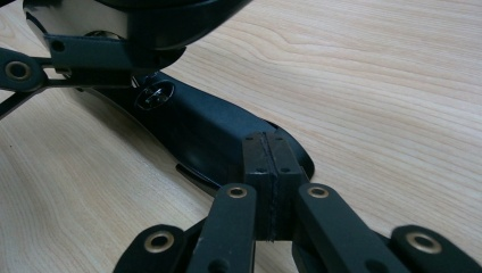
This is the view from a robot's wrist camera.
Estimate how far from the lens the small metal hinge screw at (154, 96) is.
160 mm
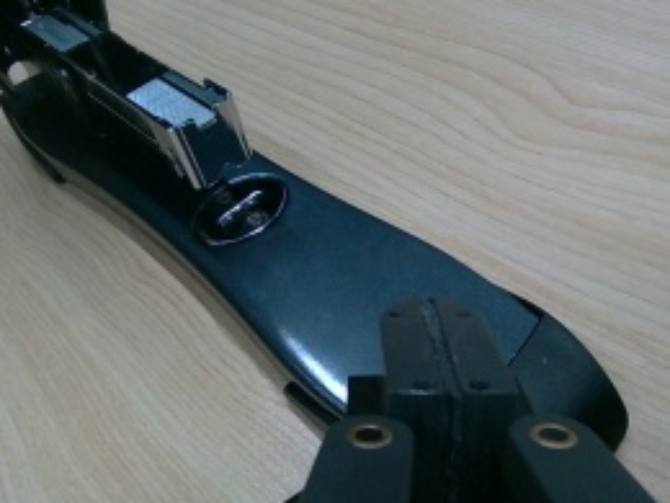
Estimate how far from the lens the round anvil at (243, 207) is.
153 mm
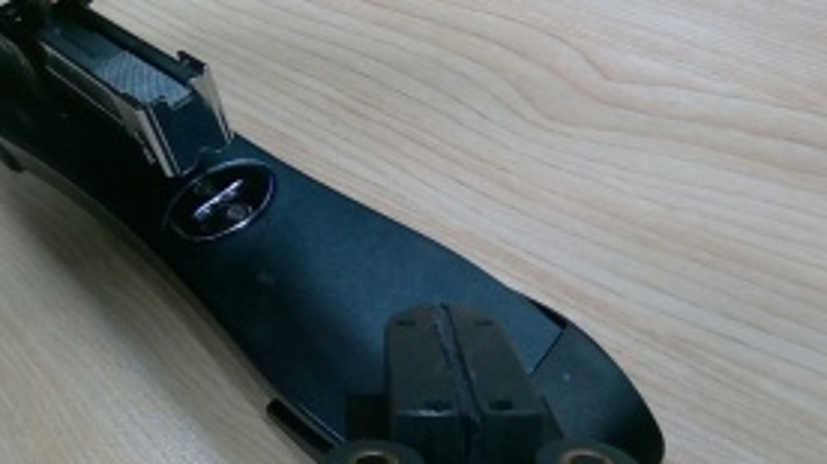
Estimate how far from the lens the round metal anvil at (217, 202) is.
154 mm
